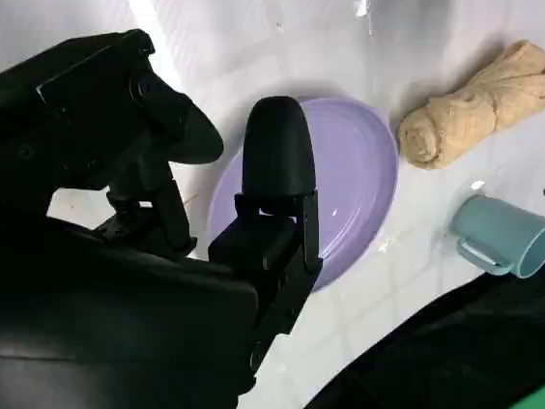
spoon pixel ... not in this picture
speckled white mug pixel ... no speckled white mug in view
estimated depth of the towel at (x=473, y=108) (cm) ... 35
